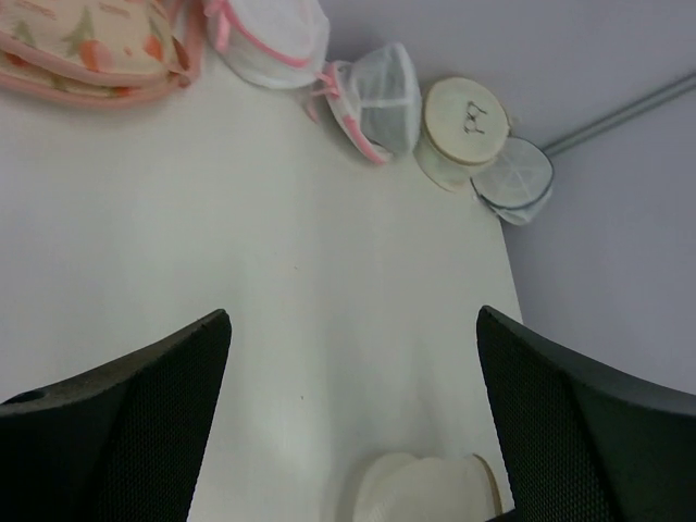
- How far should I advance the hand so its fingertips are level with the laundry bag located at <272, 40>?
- Estimated 39.5 cm.
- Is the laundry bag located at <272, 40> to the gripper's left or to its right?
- Looks like left.
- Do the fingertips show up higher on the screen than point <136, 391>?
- Yes.
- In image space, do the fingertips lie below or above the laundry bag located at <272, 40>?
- The fingertips appear below the laundry bag located at <272, 40> in the photo.
